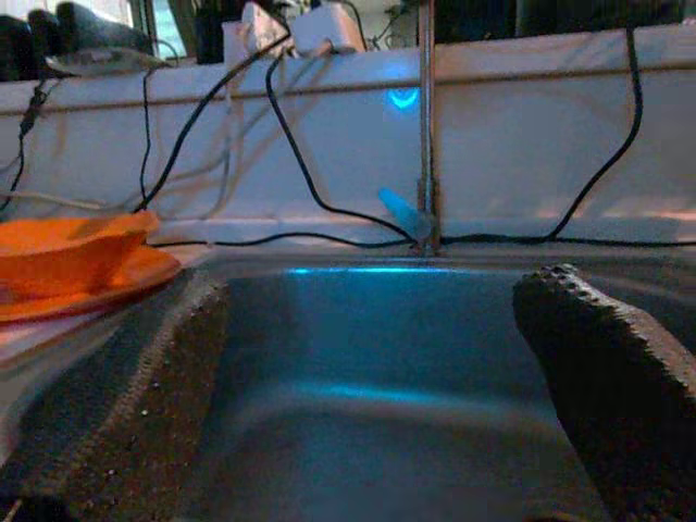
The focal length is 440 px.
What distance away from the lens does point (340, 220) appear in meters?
0.565

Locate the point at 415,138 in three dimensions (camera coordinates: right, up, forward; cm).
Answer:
(7.7, 13.6, 51.8)

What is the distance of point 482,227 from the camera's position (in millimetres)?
537

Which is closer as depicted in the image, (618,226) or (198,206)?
(618,226)

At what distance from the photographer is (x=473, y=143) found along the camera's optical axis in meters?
0.508

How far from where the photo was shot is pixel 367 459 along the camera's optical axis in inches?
16.93

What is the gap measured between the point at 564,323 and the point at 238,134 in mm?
541

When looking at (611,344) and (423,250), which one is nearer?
(611,344)

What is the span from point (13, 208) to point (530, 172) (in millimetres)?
739

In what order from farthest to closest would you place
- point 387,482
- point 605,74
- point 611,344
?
1. point 605,74
2. point 387,482
3. point 611,344

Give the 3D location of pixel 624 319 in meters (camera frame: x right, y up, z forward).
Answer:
(0.044, -0.010, 0.070)

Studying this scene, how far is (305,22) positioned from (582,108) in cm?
31.7

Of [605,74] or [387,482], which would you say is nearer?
[387,482]

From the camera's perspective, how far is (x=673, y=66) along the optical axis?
0.441 meters

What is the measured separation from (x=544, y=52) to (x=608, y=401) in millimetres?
477

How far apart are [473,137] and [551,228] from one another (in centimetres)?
14.3

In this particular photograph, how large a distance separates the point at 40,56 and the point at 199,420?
79.6cm

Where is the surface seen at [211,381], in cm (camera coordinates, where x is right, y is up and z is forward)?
(-2.8, -2.6, 8.8)

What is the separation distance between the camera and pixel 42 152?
63.1cm

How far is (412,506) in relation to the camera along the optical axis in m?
0.381

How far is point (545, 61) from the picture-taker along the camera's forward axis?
1.503 feet

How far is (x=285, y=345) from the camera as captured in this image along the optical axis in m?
0.498

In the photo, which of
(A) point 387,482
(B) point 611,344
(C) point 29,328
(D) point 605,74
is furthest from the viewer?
(D) point 605,74
